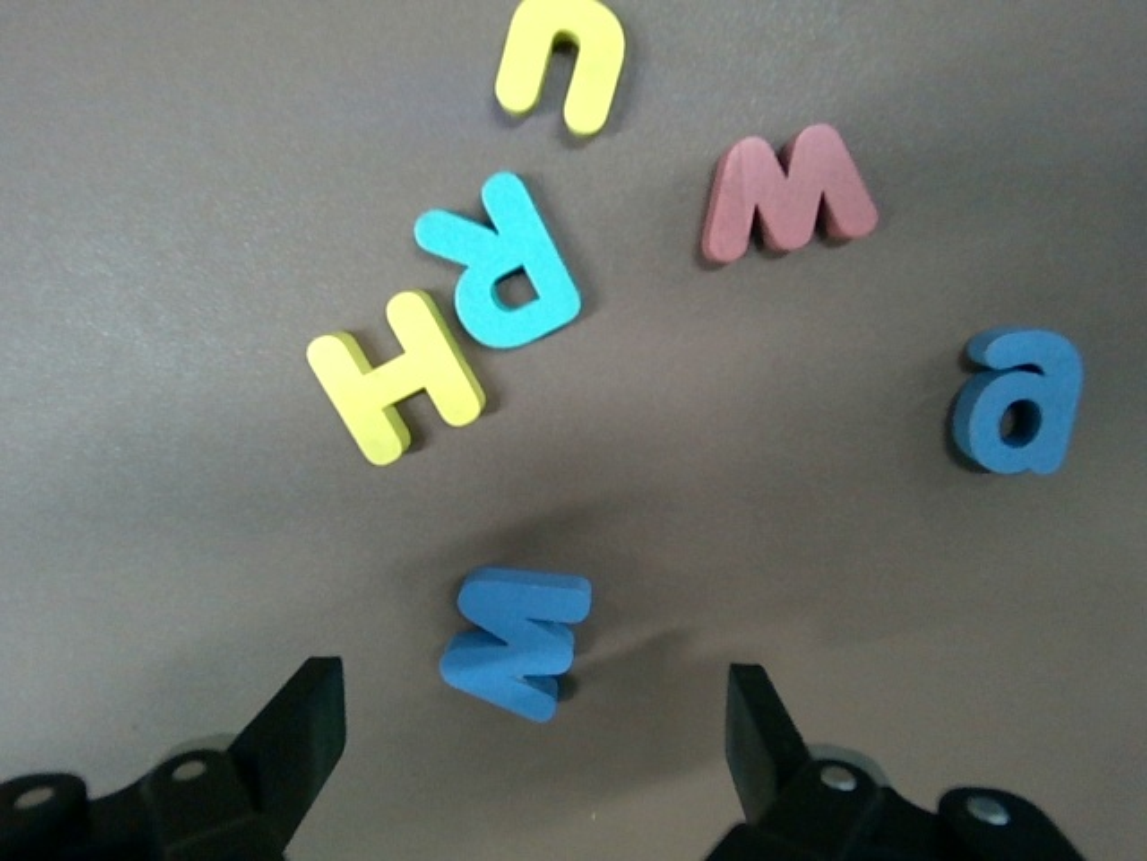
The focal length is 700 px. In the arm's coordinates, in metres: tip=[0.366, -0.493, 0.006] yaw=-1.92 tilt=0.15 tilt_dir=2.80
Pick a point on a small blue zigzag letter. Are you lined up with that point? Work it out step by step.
Small blue zigzag letter: pixel (508, 664)
Spot straight below the gripper: (537, 678)
Error right in the picture ≈ -0.007 m
Error up in the picture ≈ 0.005 m
Picture right, in the arm's axes = (cos(yaw), sin(yaw)) = (cos(-1.92), sin(-1.92)) = (-0.342, -0.940)
Picture up, in the arm's axes = (-sin(yaw), cos(yaw)) = (0.940, -0.342)
Move = error right * picture right + error up * picture up = -0.007 * (-0.342, -0.940) + 0.005 * (0.940, -0.342) = (0.007, 0.005) m
New position = tip + move = (0.366, -0.493) + (0.007, 0.005) = (0.373, -0.488) m
Distance to move = sqrt(0.007^2 + 0.005^2) = 0.009 m
Lined up (within 0.02 m)? 0.009 < 0.02, so yes
